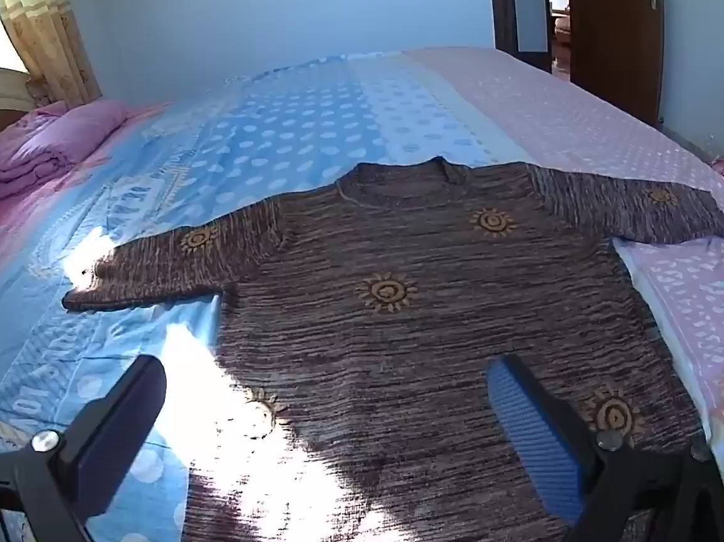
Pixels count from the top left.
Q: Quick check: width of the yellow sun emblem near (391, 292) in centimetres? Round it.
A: Approximately 5 cm.
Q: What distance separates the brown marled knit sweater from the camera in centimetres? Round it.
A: Approximately 22 cm.
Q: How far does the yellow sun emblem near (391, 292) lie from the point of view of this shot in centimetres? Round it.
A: Approximately 35 cm.
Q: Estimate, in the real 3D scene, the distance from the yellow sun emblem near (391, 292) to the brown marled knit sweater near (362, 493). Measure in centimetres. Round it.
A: Approximately 18 cm.
